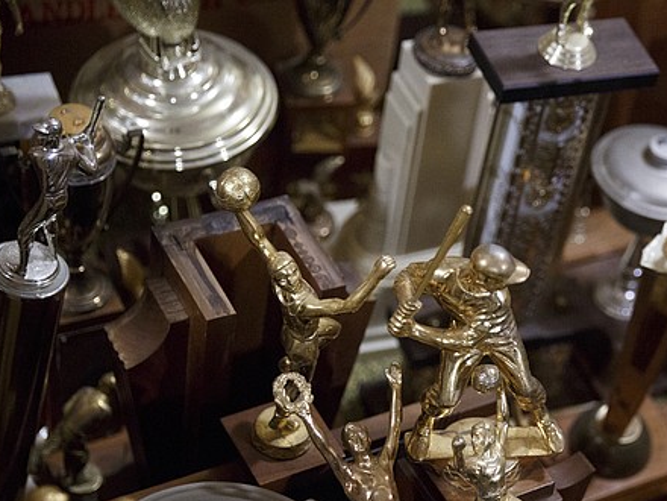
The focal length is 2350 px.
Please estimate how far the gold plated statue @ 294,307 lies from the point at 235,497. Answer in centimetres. 10.0 centimetres.
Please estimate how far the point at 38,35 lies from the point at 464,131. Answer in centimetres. 27.8 centimetres.
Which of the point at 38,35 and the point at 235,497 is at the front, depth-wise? The point at 235,497.
